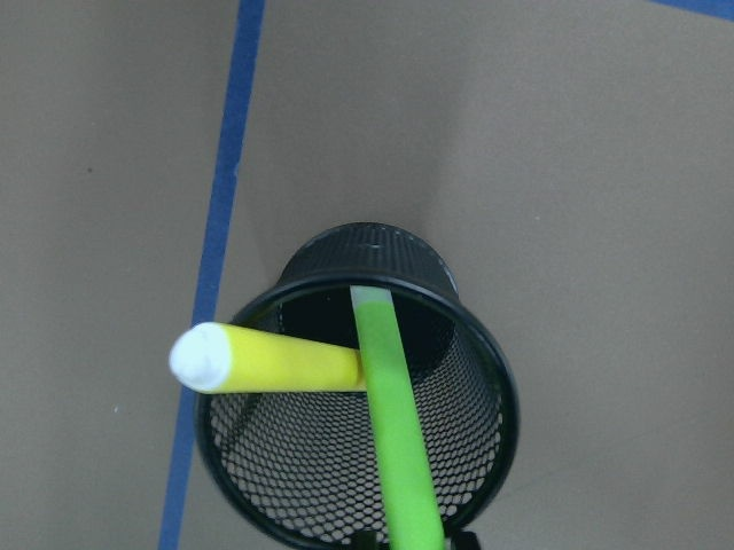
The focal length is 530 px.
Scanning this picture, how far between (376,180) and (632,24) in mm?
117

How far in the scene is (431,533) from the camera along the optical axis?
5.50 inches

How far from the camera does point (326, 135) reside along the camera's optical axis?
220 mm

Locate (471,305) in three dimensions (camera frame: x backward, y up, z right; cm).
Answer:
(-23.7, -1.4, 4.7)

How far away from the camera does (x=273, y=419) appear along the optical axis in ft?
0.644

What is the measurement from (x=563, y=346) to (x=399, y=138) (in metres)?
0.120

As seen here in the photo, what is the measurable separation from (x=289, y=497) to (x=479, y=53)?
0.179 meters

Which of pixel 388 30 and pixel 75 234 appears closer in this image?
pixel 388 30

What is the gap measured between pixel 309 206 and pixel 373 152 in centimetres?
3.6

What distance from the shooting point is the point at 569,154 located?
8.64 inches

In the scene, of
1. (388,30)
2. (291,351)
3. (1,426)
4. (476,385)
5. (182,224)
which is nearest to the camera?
(291,351)

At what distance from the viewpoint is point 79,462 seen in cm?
26.4

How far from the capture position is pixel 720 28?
0.675 feet

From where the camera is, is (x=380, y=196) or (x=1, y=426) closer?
(x=380, y=196)

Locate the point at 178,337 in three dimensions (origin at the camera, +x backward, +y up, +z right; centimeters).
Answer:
(-24.5, -3.0, -8.7)

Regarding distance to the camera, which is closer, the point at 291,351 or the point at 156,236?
the point at 291,351

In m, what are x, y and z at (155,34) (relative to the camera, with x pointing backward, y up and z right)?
(-0.211, 0.096, -0.085)

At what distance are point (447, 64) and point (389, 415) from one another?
0.139 metres

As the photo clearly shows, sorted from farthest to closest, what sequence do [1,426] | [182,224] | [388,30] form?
[1,426] → [182,224] → [388,30]

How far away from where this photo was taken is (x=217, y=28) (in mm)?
210

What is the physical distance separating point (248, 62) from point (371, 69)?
5.0cm

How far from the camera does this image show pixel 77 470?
26.5 cm

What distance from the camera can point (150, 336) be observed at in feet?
0.803
